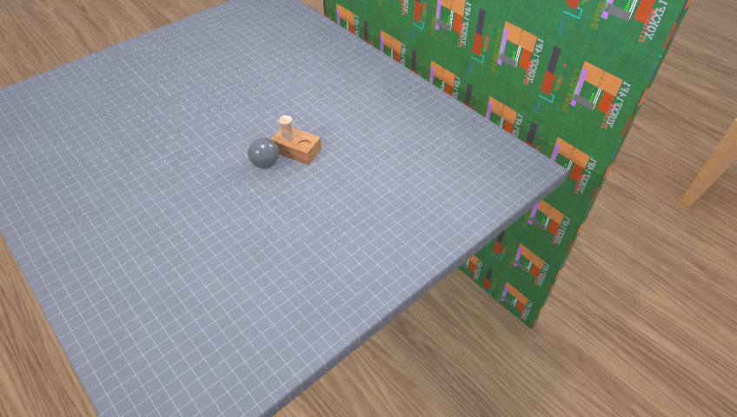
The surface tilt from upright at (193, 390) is 90°.
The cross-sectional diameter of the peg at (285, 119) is 1in.
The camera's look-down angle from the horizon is 49°.
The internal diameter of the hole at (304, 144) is 1in.
